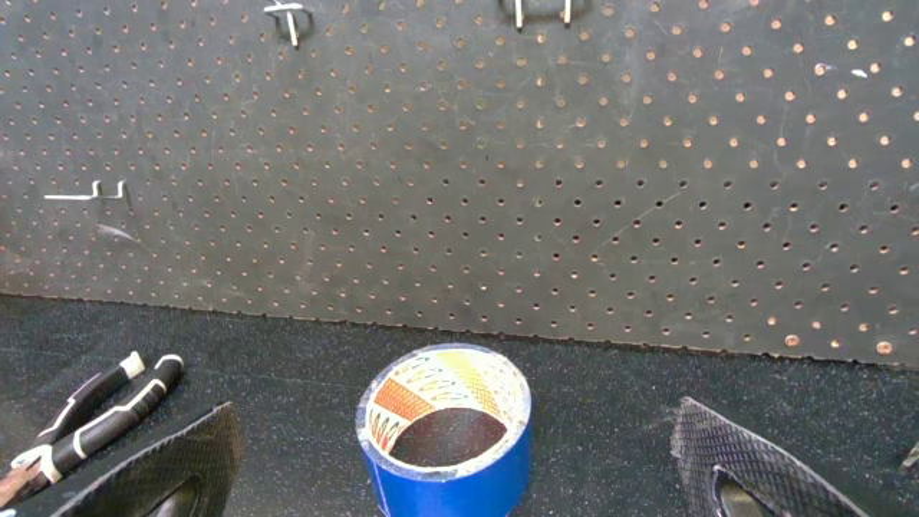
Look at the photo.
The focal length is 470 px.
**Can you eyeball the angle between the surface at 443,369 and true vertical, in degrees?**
3

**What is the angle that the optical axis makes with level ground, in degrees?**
30

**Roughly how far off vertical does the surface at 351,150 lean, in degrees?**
9

